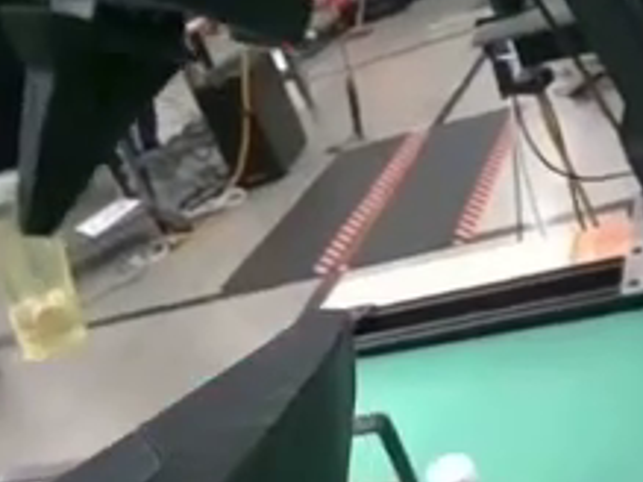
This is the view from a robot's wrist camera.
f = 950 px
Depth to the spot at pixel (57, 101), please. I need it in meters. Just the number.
0.31
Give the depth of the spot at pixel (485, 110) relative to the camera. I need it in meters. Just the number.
4.39
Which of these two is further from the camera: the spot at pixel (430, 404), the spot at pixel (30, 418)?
spot at pixel (30, 418)
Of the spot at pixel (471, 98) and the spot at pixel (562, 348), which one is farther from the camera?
spot at pixel (471, 98)
